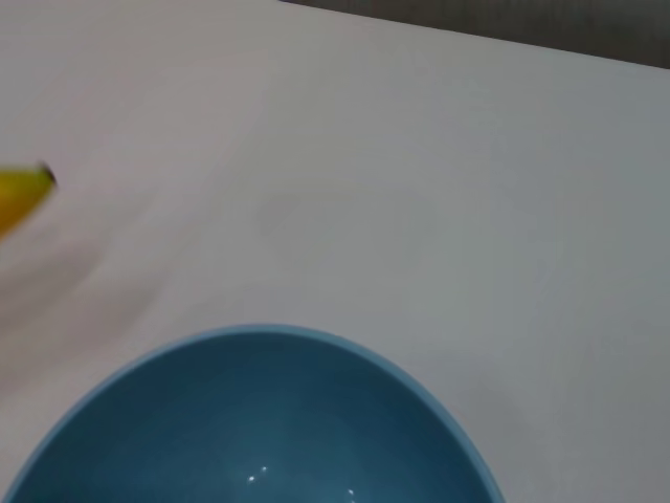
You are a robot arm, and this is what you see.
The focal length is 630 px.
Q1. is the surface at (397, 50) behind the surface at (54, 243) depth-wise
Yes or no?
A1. yes

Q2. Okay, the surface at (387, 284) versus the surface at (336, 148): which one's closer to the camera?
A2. the surface at (387, 284)

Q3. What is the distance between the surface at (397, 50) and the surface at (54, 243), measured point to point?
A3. 0.279 meters

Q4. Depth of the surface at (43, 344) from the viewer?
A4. 0.343 meters

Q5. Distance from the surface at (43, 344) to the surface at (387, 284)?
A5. 0.188 meters

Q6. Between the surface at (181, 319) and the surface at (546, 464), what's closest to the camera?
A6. the surface at (546, 464)

